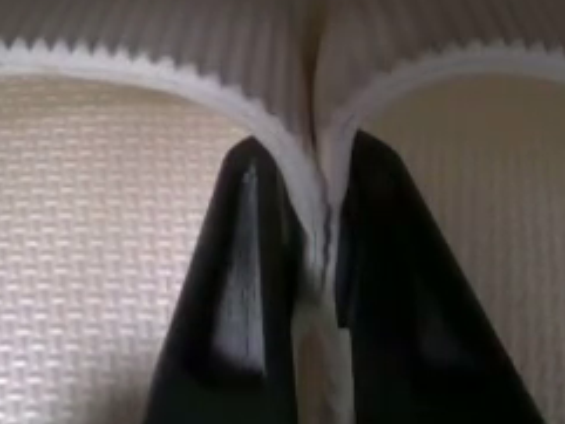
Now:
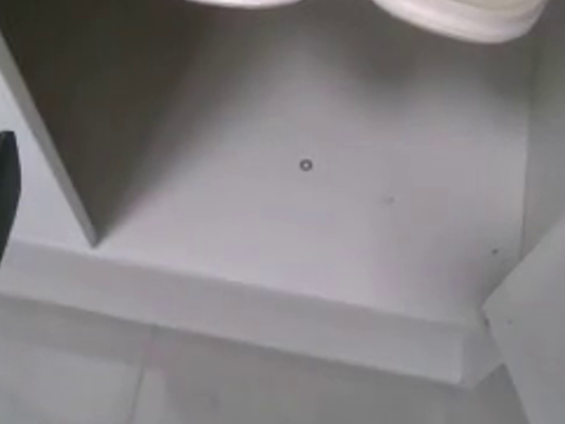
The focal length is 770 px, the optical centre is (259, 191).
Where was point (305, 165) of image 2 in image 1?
out of view
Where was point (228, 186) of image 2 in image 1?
out of view
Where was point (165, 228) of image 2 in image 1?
out of view
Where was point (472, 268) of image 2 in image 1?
out of view
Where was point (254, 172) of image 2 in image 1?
out of view
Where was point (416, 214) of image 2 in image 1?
out of view
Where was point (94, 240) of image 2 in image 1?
out of view
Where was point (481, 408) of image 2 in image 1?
out of view
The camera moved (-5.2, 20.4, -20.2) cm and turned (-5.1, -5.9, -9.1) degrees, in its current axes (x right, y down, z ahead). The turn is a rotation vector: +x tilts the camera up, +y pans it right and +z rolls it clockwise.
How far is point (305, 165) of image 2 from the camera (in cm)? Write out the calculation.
Match in image 1: out of view, so can't triangulate
Estimated depth ≈ 51.2 cm
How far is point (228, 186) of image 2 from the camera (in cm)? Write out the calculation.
Match in image 1: out of view, so can't triangulate
Estimated depth ≈ 50.7 cm
